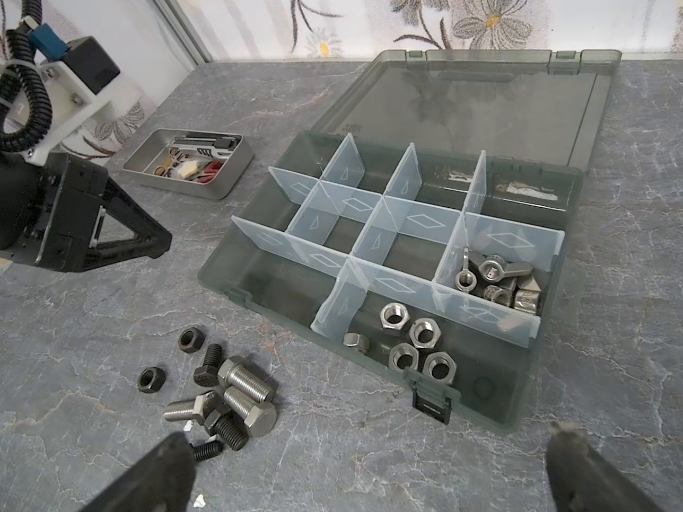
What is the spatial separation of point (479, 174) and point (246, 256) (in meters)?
0.25

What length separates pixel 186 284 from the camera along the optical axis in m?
0.43

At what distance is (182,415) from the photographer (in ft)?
1.06

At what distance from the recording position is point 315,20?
582mm

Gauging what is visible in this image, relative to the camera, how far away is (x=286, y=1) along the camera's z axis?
580mm

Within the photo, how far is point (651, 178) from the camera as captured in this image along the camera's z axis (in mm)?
294

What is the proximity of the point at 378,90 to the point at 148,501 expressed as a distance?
48.4 centimetres

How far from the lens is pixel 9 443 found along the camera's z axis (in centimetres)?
39.6

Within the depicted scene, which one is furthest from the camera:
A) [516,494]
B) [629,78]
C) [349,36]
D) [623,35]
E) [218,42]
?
[218,42]

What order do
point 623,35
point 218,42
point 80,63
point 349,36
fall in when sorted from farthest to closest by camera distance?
1. point 218,42
2. point 349,36
3. point 623,35
4. point 80,63

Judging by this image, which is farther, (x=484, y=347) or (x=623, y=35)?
(x=623, y=35)

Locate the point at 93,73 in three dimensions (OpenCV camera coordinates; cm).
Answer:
(-16.7, -11.5, 25.2)

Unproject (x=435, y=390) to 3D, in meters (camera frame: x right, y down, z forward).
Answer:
(0.061, 0.079, 0.226)

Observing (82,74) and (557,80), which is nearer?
(82,74)

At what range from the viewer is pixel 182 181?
489 mm

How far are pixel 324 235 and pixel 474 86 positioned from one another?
25.5cm

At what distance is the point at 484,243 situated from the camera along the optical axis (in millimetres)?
290

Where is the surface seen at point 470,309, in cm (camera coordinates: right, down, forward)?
(9.3, 3.5, 25.2)

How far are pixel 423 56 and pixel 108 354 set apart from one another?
0.52 metres

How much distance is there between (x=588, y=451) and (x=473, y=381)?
19.0cm

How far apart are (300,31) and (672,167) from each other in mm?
556

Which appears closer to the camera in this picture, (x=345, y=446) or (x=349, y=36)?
(x=345, y=446)

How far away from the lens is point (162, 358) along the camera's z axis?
0.38 m
